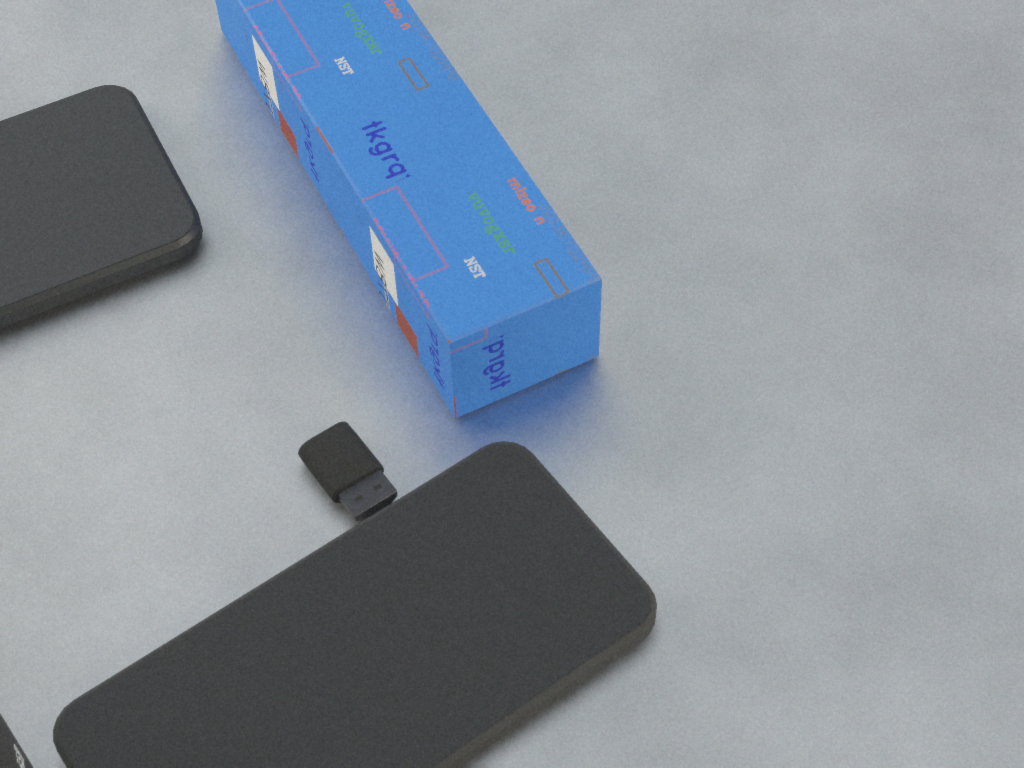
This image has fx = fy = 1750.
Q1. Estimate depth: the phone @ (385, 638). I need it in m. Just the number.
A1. 0.457

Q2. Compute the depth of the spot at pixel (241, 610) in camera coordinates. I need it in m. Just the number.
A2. 0.463

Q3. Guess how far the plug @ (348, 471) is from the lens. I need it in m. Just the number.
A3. 0.487

